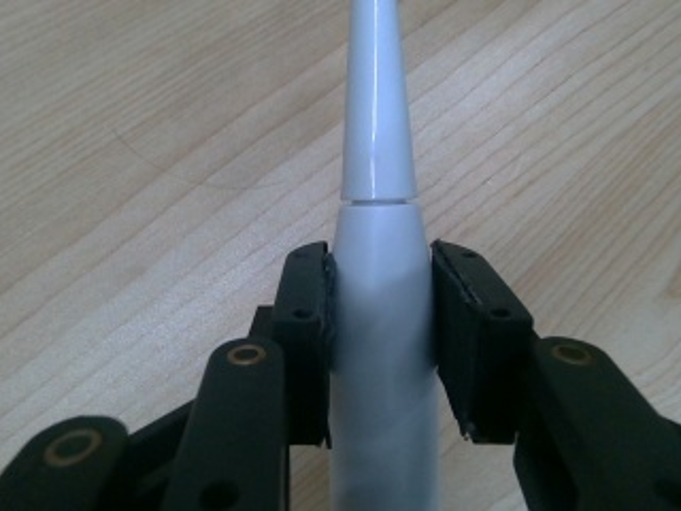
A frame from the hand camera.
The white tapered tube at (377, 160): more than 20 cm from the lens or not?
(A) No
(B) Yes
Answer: A
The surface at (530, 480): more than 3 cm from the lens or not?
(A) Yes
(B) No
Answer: A
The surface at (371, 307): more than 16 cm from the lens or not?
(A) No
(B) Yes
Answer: A
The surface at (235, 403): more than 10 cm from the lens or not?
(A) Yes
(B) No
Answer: B
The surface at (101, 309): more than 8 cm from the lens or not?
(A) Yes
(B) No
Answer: A
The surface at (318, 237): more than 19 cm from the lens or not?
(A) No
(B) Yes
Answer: A
